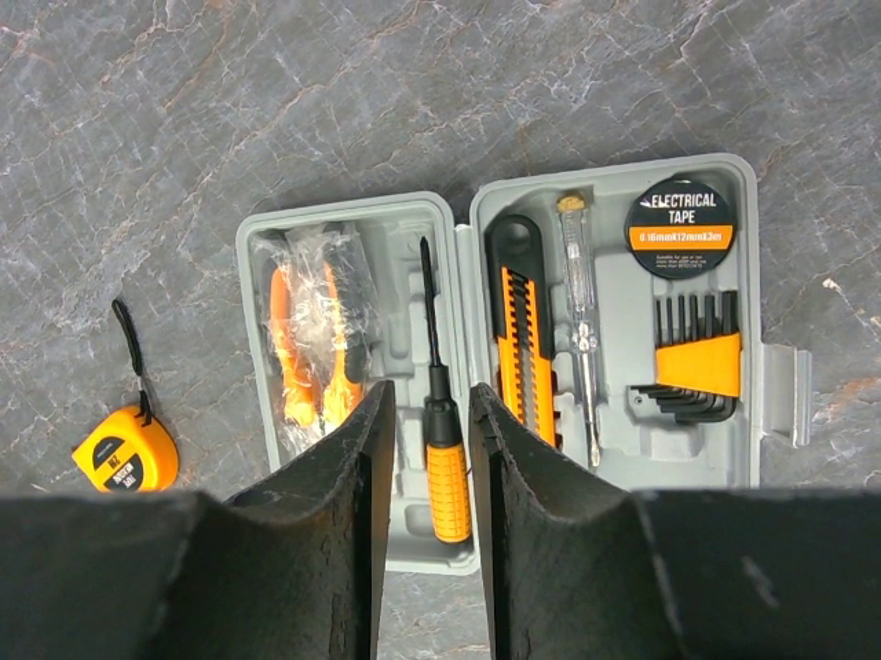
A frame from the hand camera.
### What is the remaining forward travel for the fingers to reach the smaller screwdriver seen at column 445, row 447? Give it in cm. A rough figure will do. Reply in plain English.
That'd be 5 cm.

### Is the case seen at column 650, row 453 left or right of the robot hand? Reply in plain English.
Right!

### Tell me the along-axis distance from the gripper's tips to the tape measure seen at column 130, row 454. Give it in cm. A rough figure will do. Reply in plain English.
Roughly 8 cm ahead of the tips.

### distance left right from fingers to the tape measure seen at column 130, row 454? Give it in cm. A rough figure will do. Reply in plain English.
From here, 19 cm to the left.

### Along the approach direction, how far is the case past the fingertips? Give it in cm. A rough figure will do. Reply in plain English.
3 cm.

